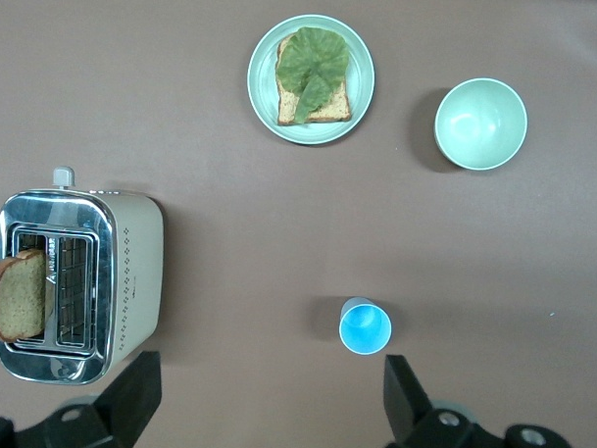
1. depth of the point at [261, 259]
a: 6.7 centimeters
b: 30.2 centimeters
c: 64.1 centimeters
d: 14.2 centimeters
c
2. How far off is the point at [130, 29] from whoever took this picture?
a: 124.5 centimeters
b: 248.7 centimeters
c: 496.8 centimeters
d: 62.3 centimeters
d
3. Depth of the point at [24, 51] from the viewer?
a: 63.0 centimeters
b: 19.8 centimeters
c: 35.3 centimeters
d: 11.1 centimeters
a
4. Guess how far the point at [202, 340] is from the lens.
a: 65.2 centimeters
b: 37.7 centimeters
a
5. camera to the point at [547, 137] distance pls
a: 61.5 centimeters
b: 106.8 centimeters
a
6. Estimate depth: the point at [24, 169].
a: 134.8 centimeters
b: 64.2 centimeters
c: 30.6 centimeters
b
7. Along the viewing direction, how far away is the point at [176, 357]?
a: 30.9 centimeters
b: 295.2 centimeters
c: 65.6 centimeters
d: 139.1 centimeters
c
